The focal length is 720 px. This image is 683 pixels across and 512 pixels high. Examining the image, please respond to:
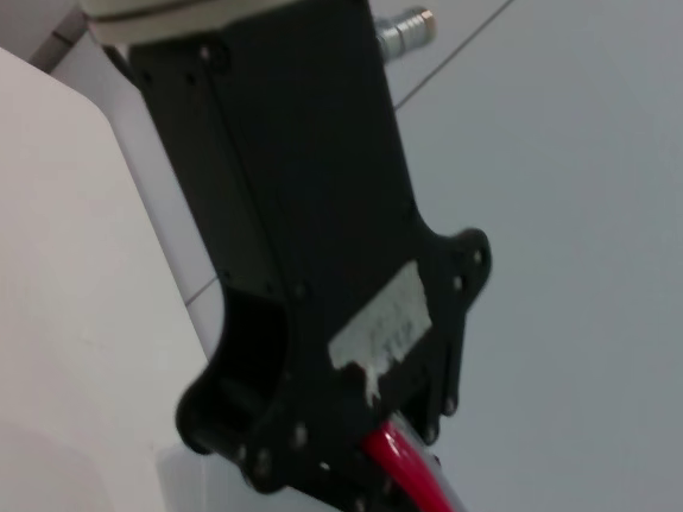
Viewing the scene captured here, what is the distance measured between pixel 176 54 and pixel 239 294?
3.3cm

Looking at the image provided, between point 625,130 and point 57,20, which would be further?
point 57,20

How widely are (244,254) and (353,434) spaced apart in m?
0.03

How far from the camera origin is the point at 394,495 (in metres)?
0.11

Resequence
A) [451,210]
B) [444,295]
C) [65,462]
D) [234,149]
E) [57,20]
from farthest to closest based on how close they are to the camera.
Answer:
[57,20]
[451,210]
[65,462]
[444,295]
[234,149]

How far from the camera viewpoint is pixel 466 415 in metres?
0.39

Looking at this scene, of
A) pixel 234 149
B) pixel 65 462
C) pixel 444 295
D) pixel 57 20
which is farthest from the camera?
pixel 57 20

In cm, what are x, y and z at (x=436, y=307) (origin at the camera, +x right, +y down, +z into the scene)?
(1.5, 0.8, 11.2)

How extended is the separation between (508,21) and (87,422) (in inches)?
12.85

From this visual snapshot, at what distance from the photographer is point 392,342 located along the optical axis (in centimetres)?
10.6

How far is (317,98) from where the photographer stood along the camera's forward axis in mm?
88

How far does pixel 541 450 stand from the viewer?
1.193ft

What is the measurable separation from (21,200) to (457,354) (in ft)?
1.14

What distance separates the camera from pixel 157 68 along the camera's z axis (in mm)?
82

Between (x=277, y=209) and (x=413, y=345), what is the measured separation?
0.04m

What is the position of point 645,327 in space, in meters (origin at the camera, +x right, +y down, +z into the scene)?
(0.149, 0.035, 0.354)

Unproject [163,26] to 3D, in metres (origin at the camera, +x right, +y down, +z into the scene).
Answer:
(-0.018, -0.023, 0.074)

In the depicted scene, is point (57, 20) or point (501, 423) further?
point (57, 20)

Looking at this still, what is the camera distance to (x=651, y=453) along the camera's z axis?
1.106ft

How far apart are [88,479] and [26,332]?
7.5 centimetres

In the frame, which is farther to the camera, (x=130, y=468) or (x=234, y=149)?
(x=130, y=468)

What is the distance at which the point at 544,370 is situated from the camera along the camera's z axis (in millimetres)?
373

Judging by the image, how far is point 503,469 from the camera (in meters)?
0.37
